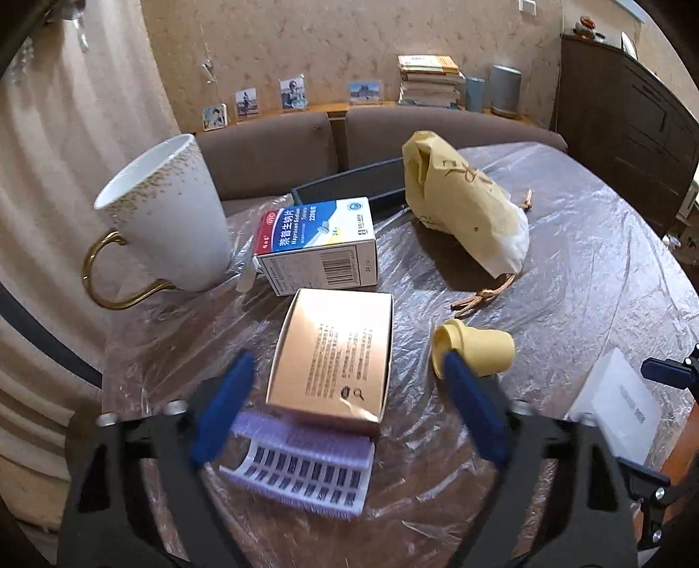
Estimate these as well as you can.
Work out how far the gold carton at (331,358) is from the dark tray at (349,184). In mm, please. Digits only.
197
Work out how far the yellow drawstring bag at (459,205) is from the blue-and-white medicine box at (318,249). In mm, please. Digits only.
93
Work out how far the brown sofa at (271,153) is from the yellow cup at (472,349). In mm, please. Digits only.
1141
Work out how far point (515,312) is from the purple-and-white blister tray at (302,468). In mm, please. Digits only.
171
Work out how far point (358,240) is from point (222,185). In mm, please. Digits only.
1264
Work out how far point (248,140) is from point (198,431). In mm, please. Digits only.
1205
